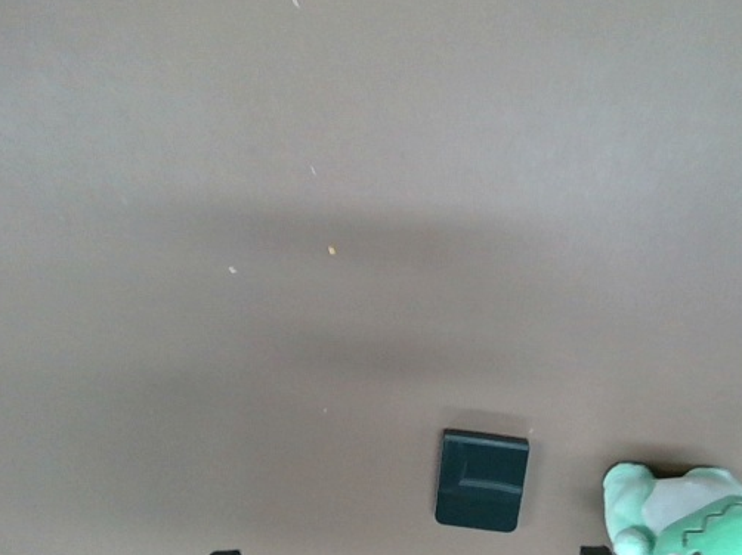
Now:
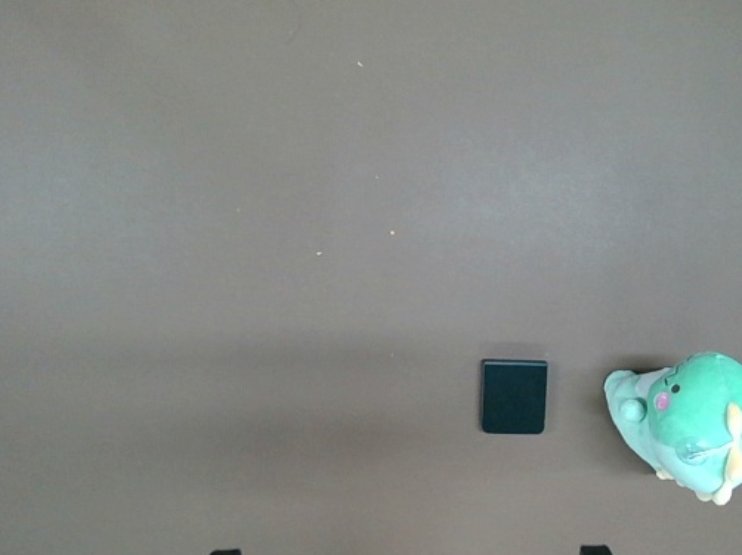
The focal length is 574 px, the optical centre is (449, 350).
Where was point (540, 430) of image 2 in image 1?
[512, 527]
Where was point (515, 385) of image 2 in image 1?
[484, 470]
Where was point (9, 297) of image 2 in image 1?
out of view
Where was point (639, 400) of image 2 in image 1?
[645, 534]
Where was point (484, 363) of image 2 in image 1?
[445, 436]
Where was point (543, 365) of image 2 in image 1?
[523, 447]
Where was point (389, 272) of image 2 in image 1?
[325, 303]
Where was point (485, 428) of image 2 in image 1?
[440, 518]
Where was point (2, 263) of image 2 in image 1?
out of view
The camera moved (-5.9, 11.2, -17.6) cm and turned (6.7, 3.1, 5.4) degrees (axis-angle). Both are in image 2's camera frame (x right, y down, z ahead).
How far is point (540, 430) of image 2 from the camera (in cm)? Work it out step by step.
Same point in image 1: (512, 527)
Lens distortion: small
With the camera's turn undone = (512, 527) rotated by (-6.7, -3.1, -5.4) degrees = (503, 597)
Disparity in y = 597 − 430 = 167 px
Pixels from centre = 597 − 350 = 247 px
Depth = (focal length × move down − pixels from centre × move ahead) / disparity = (574 × 11.2 − 247 × (-17.6)) / 167 = (6428.8 − (-4347.2)) / 167 = 10776 / 167 = 64.5 cm
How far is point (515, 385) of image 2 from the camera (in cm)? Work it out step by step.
Same point in image 1: (484, 470)
Lens distortion: small
With the camera's turn undone = (484, 470) rotated by (-6.7, -3.1, -5.4) degrees = (468, 539)
Disparity in y = 539 − 385 = 154 px
Pixels from centre = 539 − 350 = 189 px
Depth = (focal length × move down − pixels from centre × move ahead) / disparity = (574 × 11.2 − 189 × (-17.6)) / 154 = (6428.8 − (-3326.4)) / 154 = 9755.2 / 154 = 63.3 cm
